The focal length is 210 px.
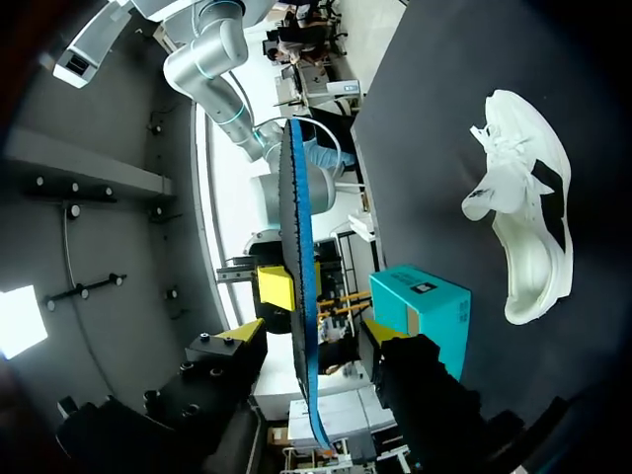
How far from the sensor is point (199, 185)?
2.805m

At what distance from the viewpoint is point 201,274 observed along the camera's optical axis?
285.6 cm

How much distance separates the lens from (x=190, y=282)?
284.8cm

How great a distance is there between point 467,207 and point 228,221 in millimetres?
3348

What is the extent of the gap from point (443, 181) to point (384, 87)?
0.366 m

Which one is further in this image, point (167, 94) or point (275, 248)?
point (167, 94)

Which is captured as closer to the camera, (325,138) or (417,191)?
(417,191)

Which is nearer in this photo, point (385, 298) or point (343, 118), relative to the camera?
point (385, 298)

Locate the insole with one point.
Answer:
(296, 247)

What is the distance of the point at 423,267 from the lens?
22.20 inches

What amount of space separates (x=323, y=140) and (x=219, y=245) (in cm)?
243.2

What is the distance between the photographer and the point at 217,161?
10.038ft

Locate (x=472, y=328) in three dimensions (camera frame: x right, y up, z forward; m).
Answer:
(0.357, -0.195, 0.340)

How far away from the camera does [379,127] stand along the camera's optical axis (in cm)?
63.2

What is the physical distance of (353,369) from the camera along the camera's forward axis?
2.877 meters

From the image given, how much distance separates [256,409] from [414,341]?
417.1cm

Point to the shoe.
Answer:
(523,227)

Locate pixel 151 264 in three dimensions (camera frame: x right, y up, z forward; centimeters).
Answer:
(-231.0, -31.4, 229.8)

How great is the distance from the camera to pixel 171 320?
2442mm
